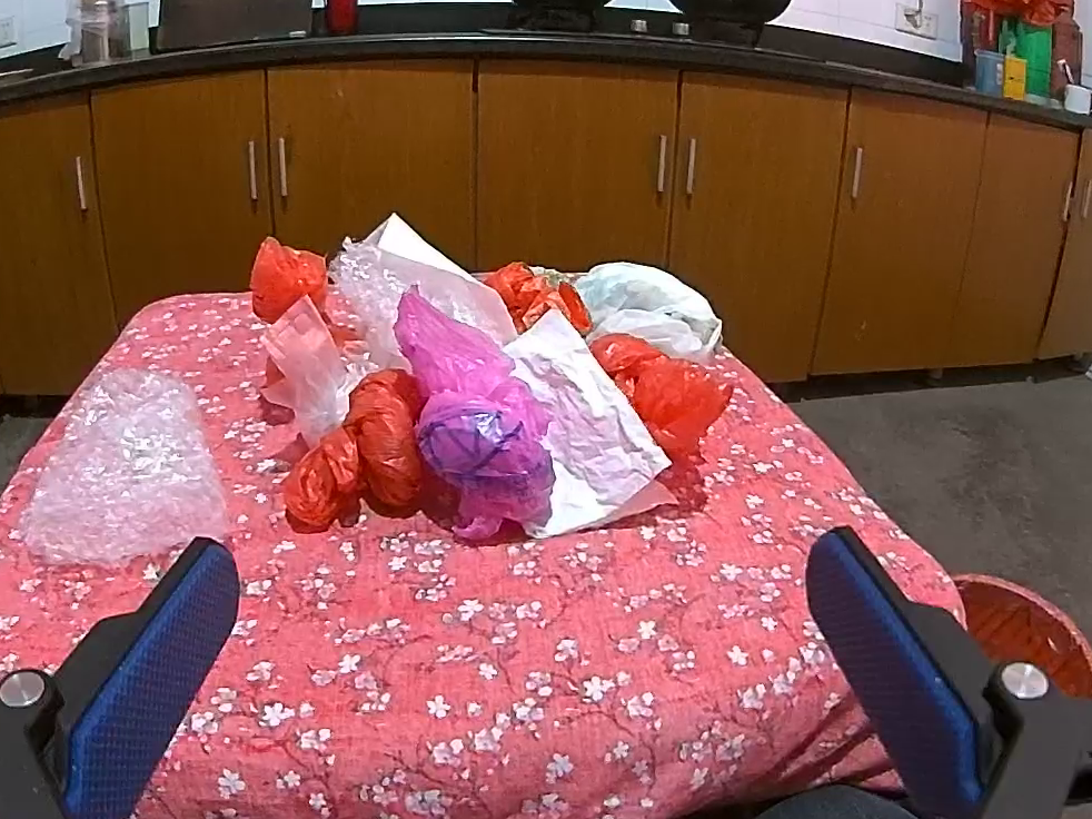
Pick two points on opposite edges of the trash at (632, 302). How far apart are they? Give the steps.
True size ~ 11.3 cm
Opposite edges: (576, 284), (720, 331)
Size in the image = sqrt((720 - 576)**2 + (331 - 284)**2) = 151 px
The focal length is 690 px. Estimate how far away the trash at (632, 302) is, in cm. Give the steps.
Distance from the camera = focal length * true size / size in the image = 690 * 11.3 / 151 = 51.6 cm
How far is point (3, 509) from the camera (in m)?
0.33
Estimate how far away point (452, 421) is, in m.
0.34
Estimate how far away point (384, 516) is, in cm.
36.4
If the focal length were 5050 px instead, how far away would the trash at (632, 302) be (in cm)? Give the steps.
Distance from the camera = focal length * true size / size in the image = 5050 * 11.3 / 151 = 377.9 cm
